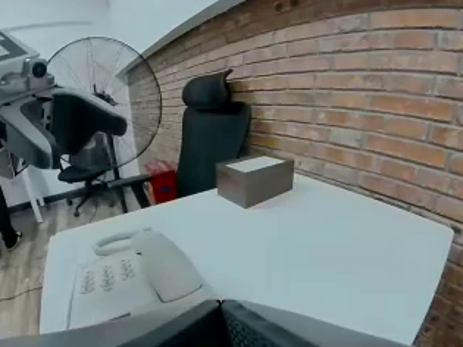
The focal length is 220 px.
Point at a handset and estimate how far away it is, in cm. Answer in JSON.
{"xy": [171, 274], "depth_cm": 24.9}
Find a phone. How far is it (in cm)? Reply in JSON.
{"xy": [135, 271], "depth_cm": 30.2}
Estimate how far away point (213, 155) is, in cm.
101.3
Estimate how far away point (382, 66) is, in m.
0.492
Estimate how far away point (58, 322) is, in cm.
26.2
